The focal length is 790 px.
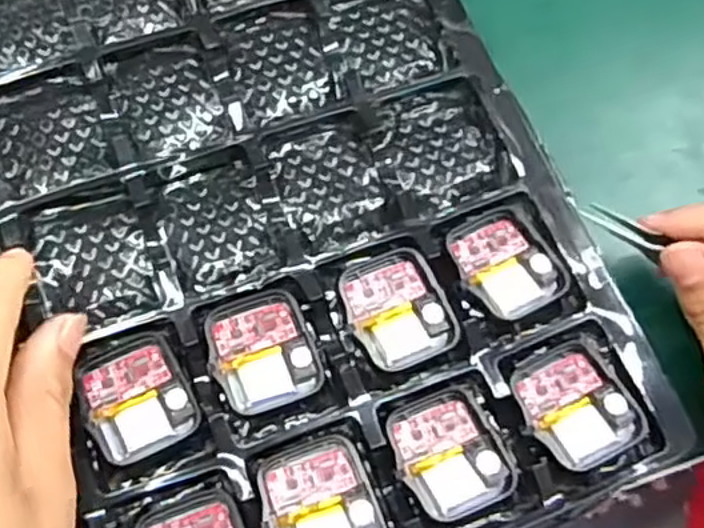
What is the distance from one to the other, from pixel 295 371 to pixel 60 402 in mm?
86

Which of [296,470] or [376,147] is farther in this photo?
[376,147]

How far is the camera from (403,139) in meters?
0.330

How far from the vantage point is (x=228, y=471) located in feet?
0.892

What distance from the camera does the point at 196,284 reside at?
296 millimetres

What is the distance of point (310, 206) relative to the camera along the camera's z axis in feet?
1.022

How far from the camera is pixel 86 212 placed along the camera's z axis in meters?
0.300

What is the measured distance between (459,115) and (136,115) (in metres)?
0.133

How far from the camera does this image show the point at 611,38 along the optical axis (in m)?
0.413

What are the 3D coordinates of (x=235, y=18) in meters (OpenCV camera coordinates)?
(-0.050, -0.105, 0.331)

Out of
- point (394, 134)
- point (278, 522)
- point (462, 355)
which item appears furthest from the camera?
point (394, 134)

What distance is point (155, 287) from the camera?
0.964 feet

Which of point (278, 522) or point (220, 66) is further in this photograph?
point (220, 66)

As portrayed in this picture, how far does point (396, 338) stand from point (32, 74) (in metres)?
0.181

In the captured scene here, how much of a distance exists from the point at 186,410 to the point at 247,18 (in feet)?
0.549

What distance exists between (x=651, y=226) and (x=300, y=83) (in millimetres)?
149

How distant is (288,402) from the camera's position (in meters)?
0.288

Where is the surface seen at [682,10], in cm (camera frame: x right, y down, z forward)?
(16.4, -12.8, 41.7)

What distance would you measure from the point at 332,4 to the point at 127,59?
0.092 m

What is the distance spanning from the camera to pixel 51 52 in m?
0.316

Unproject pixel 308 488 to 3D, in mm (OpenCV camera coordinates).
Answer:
(-16, 77, 273)

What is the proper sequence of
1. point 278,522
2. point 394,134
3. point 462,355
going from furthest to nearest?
point 394,134 → point 462,355 → point 278,522
